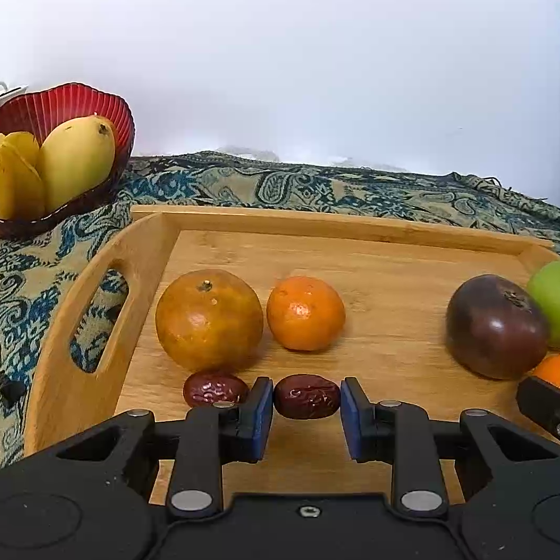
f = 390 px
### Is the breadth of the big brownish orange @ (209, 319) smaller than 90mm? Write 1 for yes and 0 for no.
1

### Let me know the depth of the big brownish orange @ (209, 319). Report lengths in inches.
6.7

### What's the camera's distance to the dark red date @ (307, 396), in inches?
5.5

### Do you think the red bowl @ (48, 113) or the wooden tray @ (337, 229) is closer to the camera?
wooden tray

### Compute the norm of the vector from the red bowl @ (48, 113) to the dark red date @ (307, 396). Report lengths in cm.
47.5

